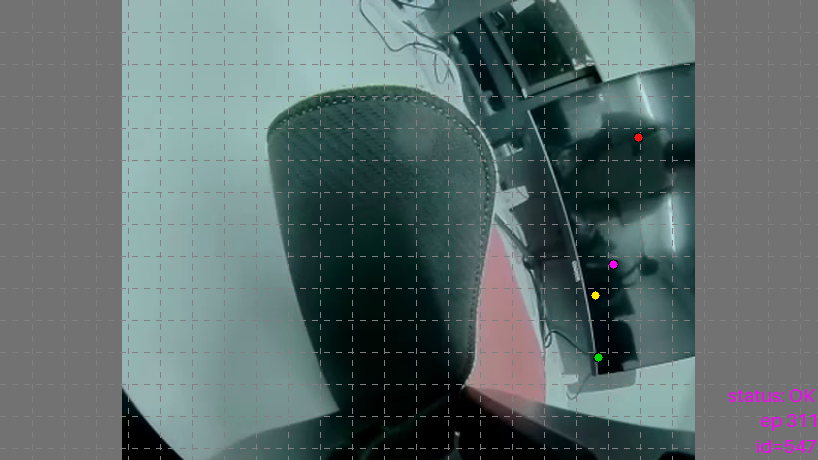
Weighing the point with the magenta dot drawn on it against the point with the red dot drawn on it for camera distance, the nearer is the point with the red dot drawn on it.
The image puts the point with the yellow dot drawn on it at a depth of 348 millimeters.
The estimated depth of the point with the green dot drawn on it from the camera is 361 millimeters.
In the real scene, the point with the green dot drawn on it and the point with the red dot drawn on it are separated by 485 millimeters, point to point.
